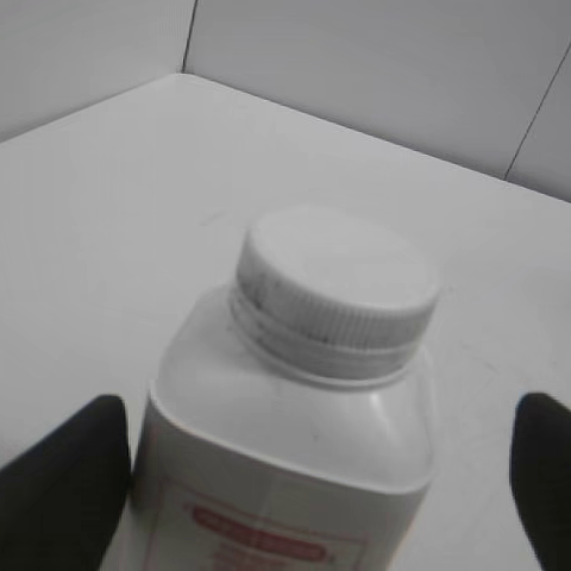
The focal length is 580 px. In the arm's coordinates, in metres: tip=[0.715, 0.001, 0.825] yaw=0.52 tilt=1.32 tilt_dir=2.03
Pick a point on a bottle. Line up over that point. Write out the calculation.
Bottle: at (287, 416)
Spot straight below the gripper: (322, 438)
Error right in the picture ~ -0.012 m
Error up in the picture ~ -0.011 m, after correcting for the viewing angle (in raw pixels, the point is above the landing spot)
Picture right, in the arm's axes = (cos(yaw), sin(yaw)) = (cos(0.52), sin(0.52)) = (0.868, 0.497)
Picture up, in the arm's axes = (-sin(yaw), cos(yaw)) = (-0.497, 0.868)
Move = error right * picture right + error up * picture up = -0.012 * (0.868, 0.497) + (-0.011) * (-0.497, 0.868) = (-0.005, -0.016) m
Target = tip + move = (0.715, 0.001) + (-0.005, -0.016) = (0.710, -0.015) m
Length of the move = sqrt((-0.005)**2 + (-0.016)**2) = 0.017 m
Already lined up (within 0.02 m)? 0.017 < 0.02, so yes
